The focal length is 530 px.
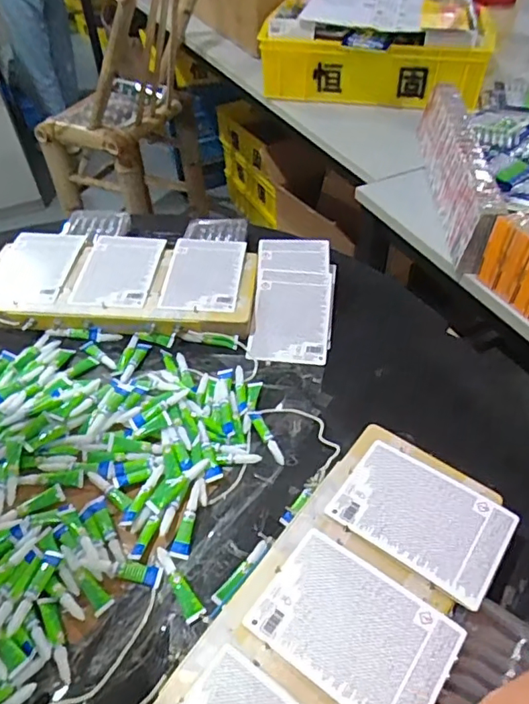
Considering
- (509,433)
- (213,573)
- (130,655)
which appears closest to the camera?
(130,655)

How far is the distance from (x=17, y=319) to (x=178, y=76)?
178.2cm

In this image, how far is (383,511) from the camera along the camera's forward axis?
1.799ft

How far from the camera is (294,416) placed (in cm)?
68.7

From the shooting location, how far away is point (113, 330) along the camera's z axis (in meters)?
0.79

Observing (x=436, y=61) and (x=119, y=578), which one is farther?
(x=436, y=61)

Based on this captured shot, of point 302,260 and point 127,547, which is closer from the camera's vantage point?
point 127,547

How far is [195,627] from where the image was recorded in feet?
1.67

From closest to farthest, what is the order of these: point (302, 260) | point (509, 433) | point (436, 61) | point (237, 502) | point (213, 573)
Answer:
point (213, 573) → point (237, 502) → point (509, 433) → point (302, 260) → point (436, 61)

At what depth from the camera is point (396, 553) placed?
0.52 meters

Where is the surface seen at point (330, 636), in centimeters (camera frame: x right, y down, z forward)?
(5.9, 25.5, 46.8)

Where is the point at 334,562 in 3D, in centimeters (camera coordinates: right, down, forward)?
(6.9, 20.8, 51.5)

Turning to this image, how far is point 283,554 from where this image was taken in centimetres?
52.3

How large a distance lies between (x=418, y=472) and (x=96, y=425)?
1.265 feet

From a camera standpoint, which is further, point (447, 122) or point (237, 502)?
point (447, 122)

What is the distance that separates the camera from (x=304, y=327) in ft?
2.56

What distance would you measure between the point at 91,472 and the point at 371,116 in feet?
3.43

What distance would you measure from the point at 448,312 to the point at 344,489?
532 mm

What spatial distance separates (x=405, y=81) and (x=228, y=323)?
0.89 metres

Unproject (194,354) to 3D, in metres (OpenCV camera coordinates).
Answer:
(-0.099, 0.003, 0.751)

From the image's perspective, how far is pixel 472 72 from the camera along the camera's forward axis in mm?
1257

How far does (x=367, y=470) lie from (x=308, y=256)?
39.9cm

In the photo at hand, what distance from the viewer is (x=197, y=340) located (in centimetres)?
78.2
